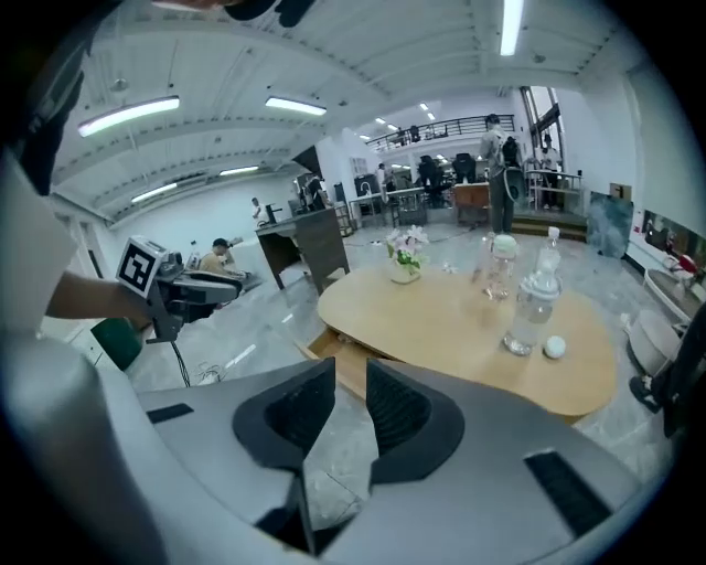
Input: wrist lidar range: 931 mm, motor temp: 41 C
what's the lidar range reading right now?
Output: The wrist lidar reads 931 mm.
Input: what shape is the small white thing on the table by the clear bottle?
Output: It's round, like a ball.
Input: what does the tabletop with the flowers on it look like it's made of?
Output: Light wood or wood laminate
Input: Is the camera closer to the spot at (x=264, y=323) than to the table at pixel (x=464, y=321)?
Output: No.
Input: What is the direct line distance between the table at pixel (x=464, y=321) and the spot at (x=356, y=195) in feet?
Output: 14.4 feet.
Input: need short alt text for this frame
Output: Gripper facing a table in a busy workshop
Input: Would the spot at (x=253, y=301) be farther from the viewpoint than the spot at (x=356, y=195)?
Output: No.
